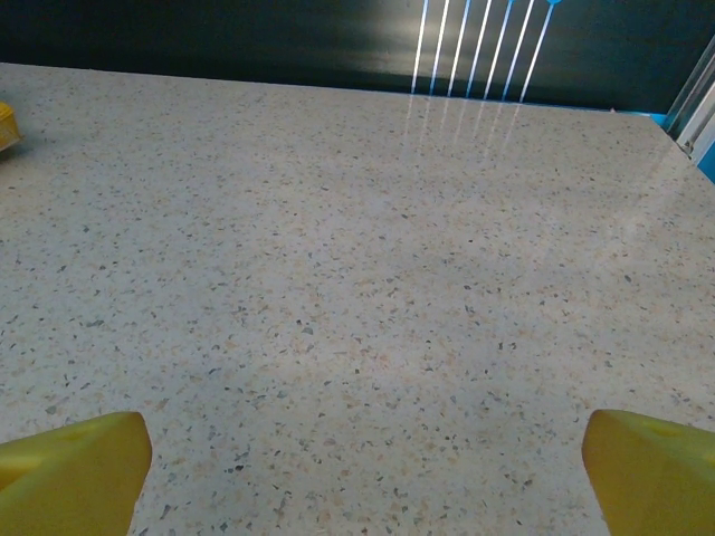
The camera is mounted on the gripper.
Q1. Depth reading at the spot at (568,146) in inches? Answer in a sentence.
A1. Looking through the camera, the spot at (568,146) is about 14 inches away.

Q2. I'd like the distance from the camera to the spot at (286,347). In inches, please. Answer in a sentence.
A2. From where the picture was taken, the spot at (286,347) is about 8 inches away.

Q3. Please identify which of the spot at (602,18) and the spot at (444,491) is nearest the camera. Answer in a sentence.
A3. Comparing the spot at (602,18) with the spot at (444,491), the nearer to the camera is the spot at (444,491).

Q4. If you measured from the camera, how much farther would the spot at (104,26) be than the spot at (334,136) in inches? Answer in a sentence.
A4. The offset in depth of the spot at (104,26) relative to the spot at (334,136) is 2 inches.

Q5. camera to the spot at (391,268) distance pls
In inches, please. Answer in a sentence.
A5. The distance from the camera to the spot at (391,268) is 10 inches.

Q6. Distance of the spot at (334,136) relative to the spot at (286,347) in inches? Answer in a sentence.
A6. The direct distance between the spot at (286,347) and the spot at (334,136) works out to 8 inches.

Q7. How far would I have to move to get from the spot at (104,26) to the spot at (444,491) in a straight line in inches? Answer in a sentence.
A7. The straight-line distance between the spot at (104,26) and the spot at (444,491) is 18 inches.

